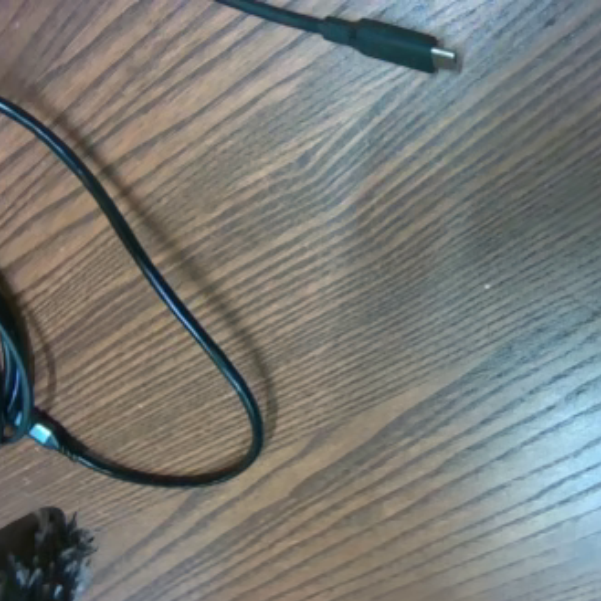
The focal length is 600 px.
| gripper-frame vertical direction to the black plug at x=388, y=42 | Up. |
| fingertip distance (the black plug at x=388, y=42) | 0.142 m. |
